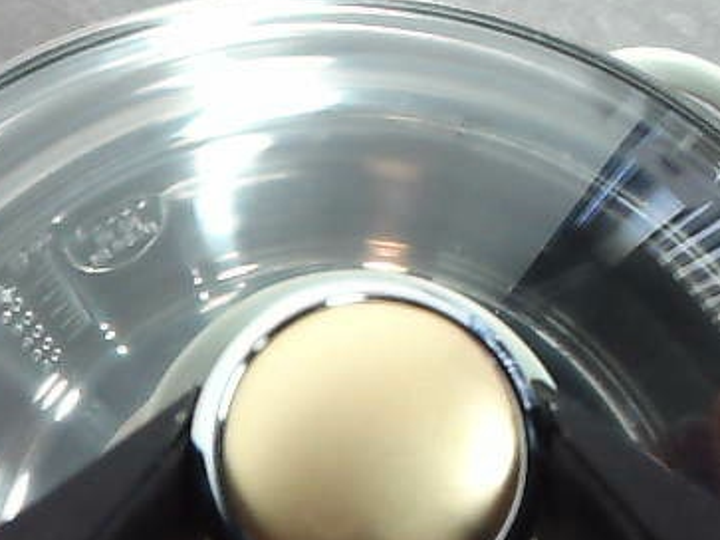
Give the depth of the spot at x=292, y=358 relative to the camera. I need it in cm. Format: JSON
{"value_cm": 11.6}

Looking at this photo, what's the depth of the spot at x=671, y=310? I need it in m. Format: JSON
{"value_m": 0.207}

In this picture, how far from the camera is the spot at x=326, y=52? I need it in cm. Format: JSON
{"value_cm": 20.1}

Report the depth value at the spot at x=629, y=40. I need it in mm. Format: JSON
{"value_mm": 394}

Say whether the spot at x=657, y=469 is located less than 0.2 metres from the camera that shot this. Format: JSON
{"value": true}

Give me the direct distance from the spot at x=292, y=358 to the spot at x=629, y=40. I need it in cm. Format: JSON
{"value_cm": 32.6}

